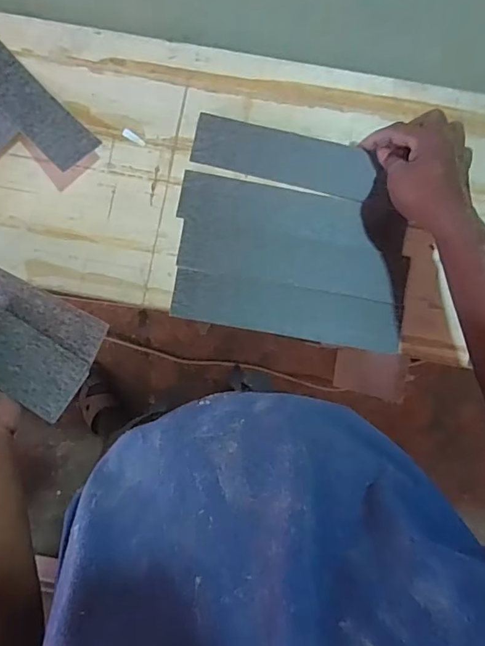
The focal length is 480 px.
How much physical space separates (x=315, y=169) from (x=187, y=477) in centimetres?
39.4

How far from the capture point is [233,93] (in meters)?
0.57

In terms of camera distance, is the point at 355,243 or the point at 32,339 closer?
the point at 32,339

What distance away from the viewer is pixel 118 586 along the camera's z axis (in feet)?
0.79

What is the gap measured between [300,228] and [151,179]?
0.18 m

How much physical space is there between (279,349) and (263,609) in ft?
3.80

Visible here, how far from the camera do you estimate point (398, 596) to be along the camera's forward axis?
0.682 feet

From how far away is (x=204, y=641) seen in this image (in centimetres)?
21.0

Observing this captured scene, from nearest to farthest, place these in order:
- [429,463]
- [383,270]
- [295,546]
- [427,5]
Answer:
[295,546], [383,270], [427,5], [429,463]

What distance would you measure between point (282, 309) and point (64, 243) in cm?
26.2

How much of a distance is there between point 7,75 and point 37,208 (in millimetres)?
164

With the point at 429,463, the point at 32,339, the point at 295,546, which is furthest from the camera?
the point at 429,463

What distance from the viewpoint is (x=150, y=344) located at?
1.37m

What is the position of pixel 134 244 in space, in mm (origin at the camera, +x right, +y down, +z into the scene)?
(-126, -90, 548)

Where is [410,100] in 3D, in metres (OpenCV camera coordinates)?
(0.189, -0.254, 0.575)

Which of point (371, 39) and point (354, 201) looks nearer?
point (354, 201)

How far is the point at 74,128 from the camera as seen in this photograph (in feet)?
1.78

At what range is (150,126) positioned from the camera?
1.836ft

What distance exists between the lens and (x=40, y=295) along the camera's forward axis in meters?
0.47

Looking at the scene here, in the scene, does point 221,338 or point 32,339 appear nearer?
point 32,339

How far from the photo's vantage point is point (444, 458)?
1323 millimetres

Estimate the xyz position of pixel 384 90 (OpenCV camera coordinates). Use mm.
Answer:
(162, -269, 580)

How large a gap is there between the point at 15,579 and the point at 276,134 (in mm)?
514
